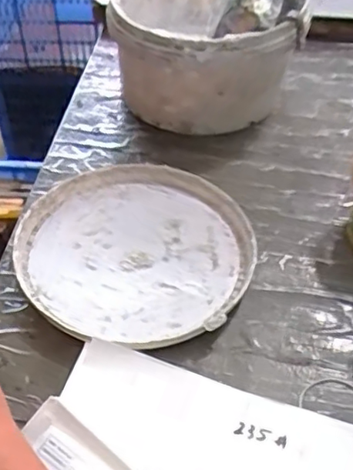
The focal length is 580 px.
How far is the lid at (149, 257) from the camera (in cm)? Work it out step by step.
Edges: (11, 256), (257, 256)
Actual size ≈ 22.9 cm
Size in the image = 257 - 11 = 246 px
Distance = focal length × actual size / size in the image = 580 × 22.9 / 246 = 54.0 cm
